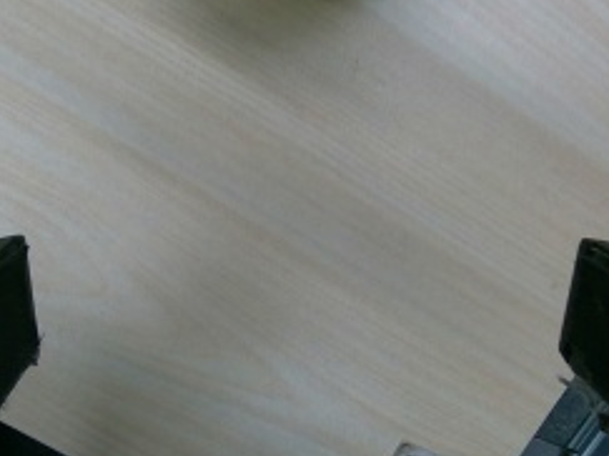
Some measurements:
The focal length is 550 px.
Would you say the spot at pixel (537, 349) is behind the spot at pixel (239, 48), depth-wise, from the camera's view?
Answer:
yes
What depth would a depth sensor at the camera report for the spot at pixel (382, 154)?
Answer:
19.0 centimeters
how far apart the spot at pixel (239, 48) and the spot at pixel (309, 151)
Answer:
4.1 centimeters
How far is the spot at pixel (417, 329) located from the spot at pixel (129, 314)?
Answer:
10.3 centimeters
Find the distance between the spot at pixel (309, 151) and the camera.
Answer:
18.6 centimeters
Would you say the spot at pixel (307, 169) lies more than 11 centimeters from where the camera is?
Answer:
yes
